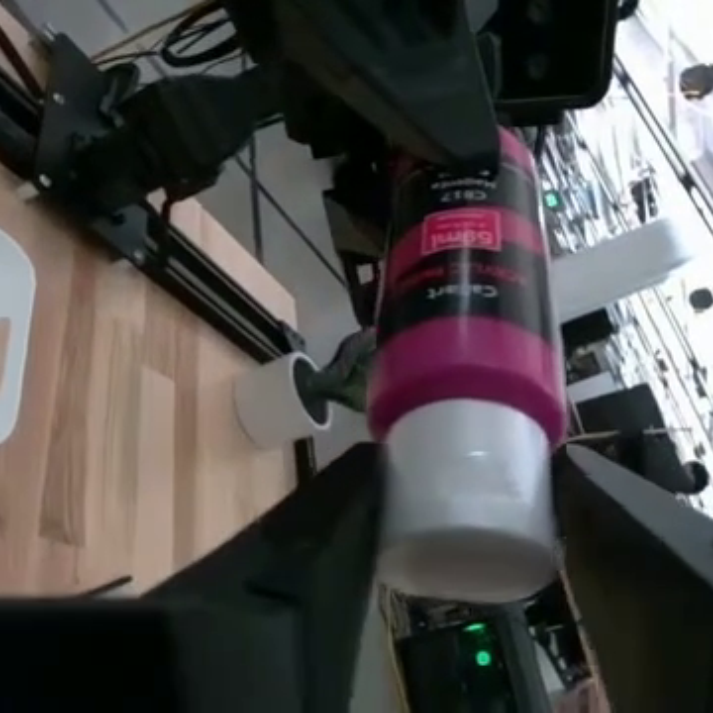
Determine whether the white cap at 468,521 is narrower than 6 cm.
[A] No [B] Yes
B
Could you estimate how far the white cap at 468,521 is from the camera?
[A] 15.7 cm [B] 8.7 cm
B
